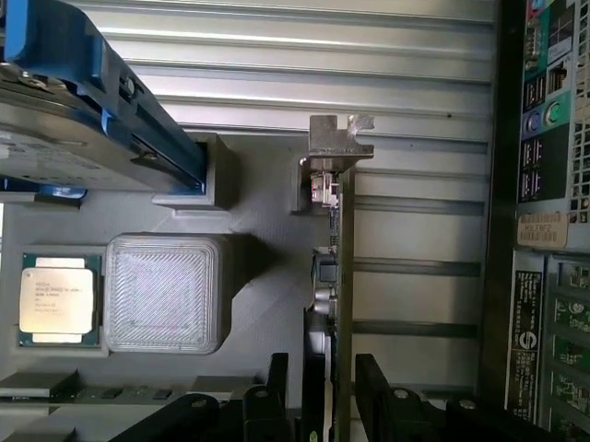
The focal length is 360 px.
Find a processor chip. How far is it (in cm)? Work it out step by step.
Position in the image: (56, 295)
Edge pixels: (20, 300), (93, 302)
Size in the image = √((93 - 20)² + (302 - 300)²) = 73 px
Physical size ≈ 4.1 cm
Depth = focal length × physical size / size in the image = 360 × 4.1 / 73 = 20.2 cm
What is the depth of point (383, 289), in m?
0.23
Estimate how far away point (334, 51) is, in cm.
23.5
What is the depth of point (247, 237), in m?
0.23
